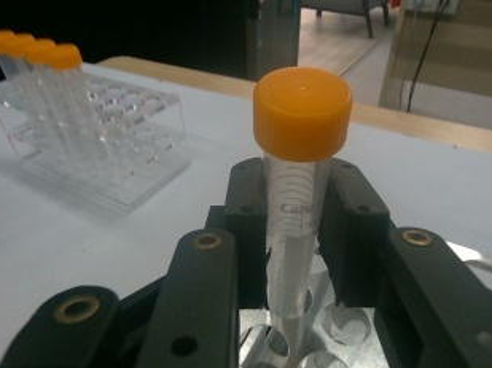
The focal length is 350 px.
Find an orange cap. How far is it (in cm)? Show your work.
Location: (301, 94)
Endpoints: (253, 114), (349, 114)
Size in the image = 349 - 253 = 96 px
Physical size ≈ 1.8 cm
Distance = focal length * physical size / size in the image = 350 * 1.8 / 96 = 6.6 cm
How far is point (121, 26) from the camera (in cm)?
107.5
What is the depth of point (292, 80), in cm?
6.7
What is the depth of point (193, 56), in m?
1.405
